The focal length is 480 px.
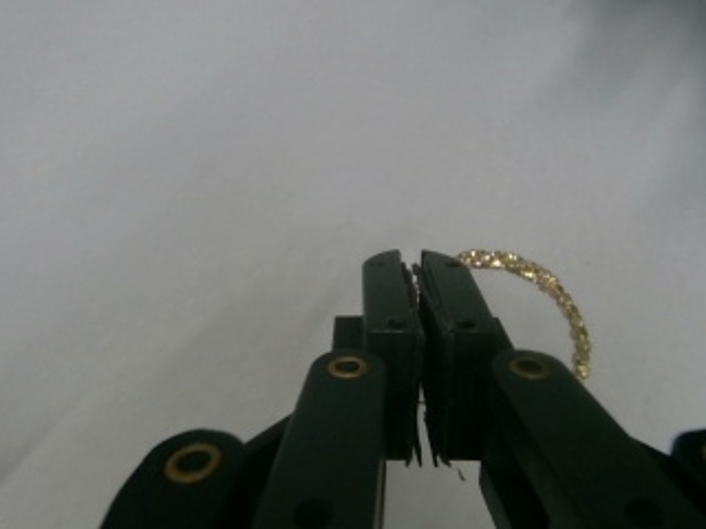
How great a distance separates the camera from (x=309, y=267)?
15.8cm

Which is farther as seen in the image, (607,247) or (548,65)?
(548,65)

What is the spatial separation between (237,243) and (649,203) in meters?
0.150

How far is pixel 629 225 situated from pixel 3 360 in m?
0.209

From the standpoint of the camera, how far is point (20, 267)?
0.154 metres

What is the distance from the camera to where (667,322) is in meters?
0.155

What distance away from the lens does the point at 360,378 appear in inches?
2.73

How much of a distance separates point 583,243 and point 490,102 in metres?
0.069

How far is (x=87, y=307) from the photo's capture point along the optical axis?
14.9 cm

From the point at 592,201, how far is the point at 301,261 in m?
0.108

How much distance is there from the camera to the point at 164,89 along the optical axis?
0.188 meters

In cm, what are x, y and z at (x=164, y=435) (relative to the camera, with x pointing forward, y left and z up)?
(13.4, 5.3, -4.8)

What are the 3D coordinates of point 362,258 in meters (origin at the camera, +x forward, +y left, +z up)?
(0.160, -0.003, 0.002)

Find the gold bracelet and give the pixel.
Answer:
(568,307)

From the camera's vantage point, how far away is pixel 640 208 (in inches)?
6.83

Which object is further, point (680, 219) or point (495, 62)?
point (495, 62)

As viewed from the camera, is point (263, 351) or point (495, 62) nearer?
point (263, 351)

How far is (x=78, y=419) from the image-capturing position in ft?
0.444
